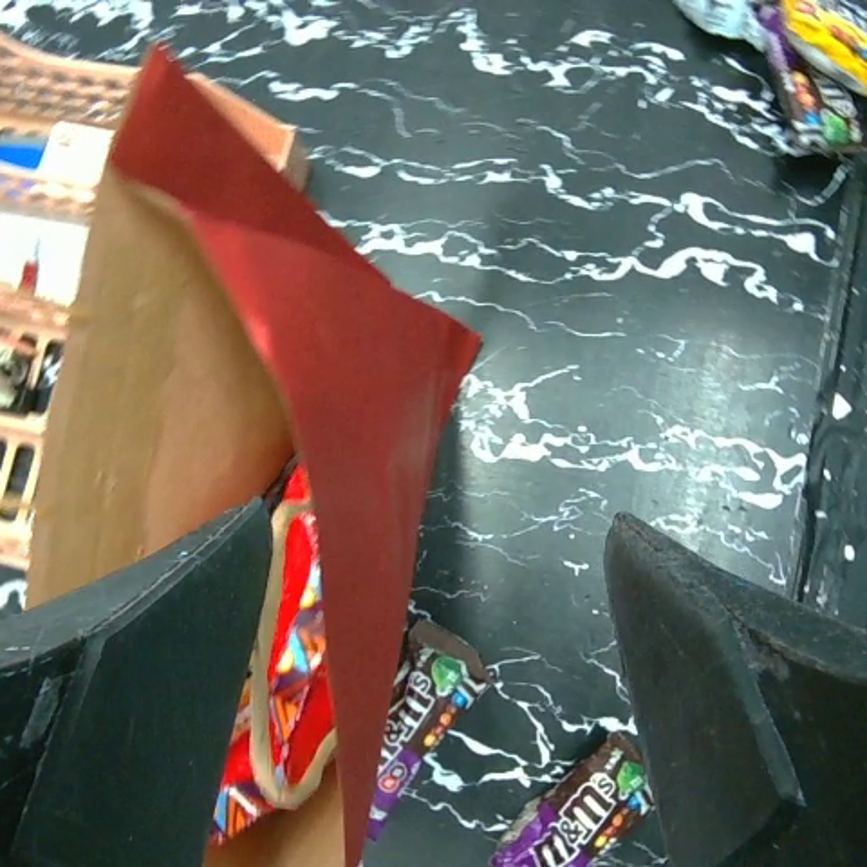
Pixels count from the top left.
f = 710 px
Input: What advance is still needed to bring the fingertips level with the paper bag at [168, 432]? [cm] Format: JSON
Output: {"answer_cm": 10.7}
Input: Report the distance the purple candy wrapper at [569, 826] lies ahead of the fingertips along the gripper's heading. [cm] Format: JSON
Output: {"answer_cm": 1.2}
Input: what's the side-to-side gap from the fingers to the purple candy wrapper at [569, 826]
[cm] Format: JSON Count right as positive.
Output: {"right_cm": 7.8}
